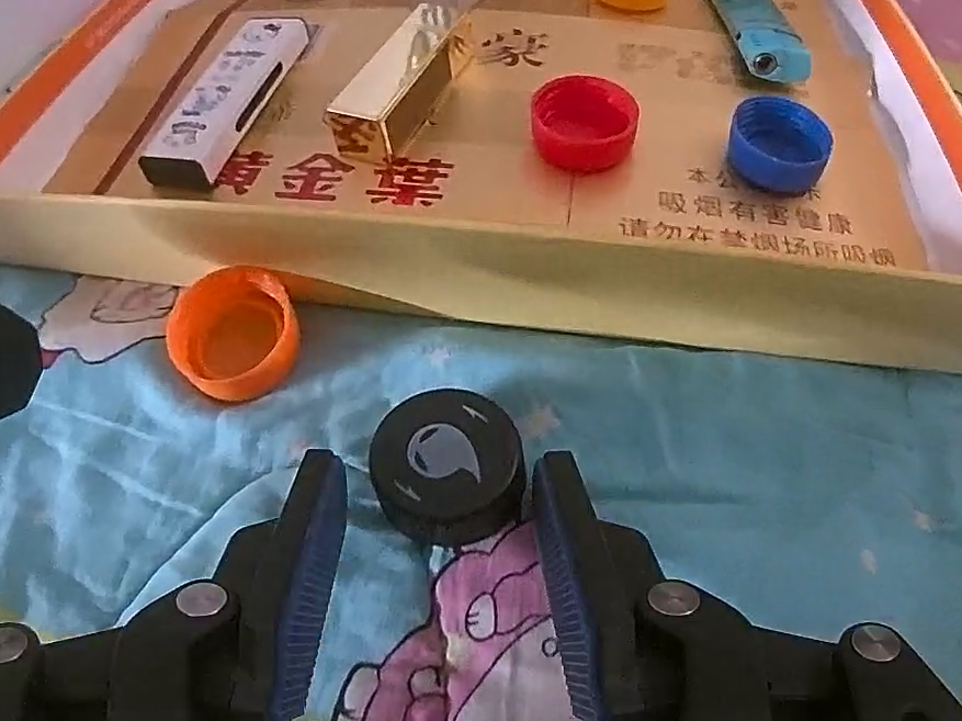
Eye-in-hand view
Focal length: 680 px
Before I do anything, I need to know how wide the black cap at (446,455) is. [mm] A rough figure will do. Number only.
28

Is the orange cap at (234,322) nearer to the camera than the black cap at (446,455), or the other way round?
black cap

